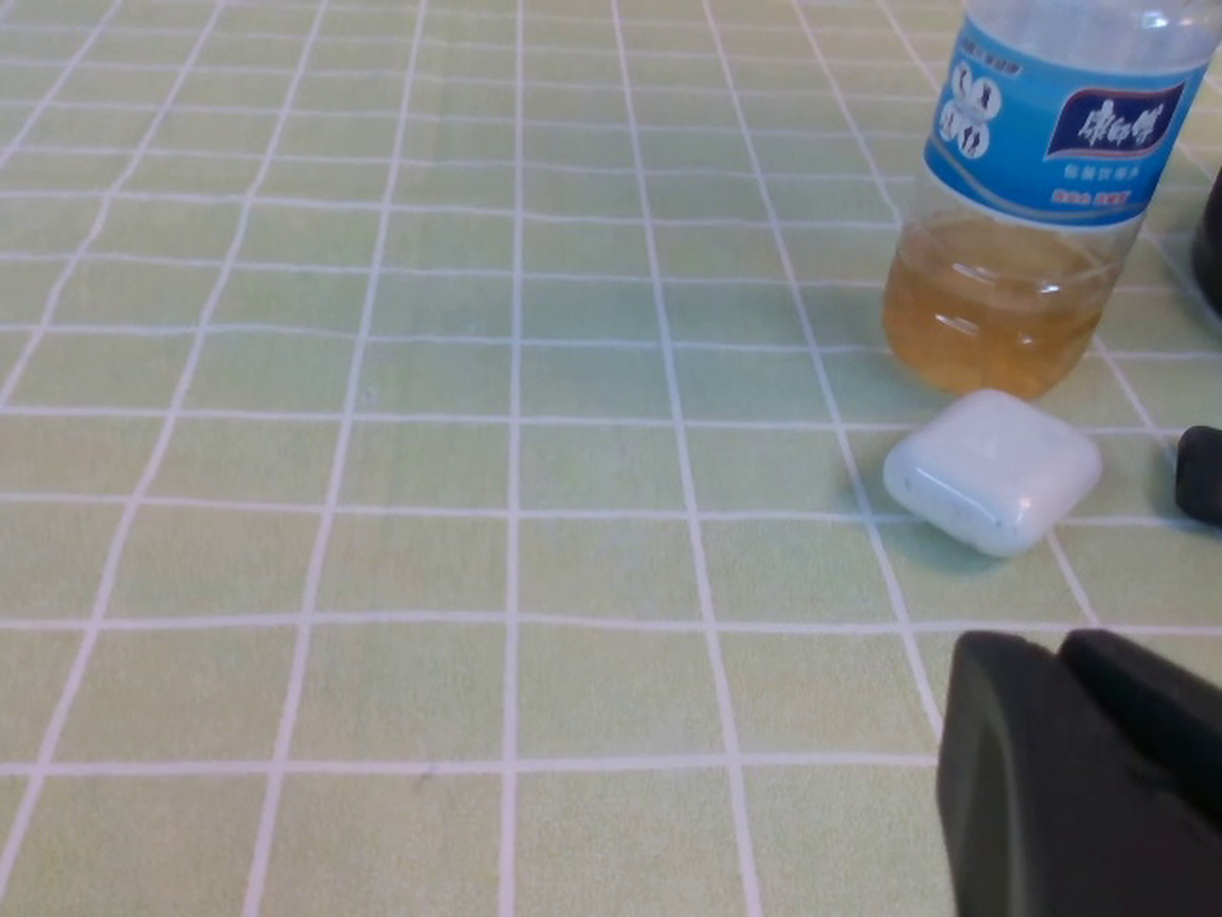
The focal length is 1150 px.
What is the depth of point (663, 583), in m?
0.285
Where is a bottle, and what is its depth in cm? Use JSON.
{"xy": [1066, 96], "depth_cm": 28.4}
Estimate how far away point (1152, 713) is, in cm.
9.2
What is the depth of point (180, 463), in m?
0.307
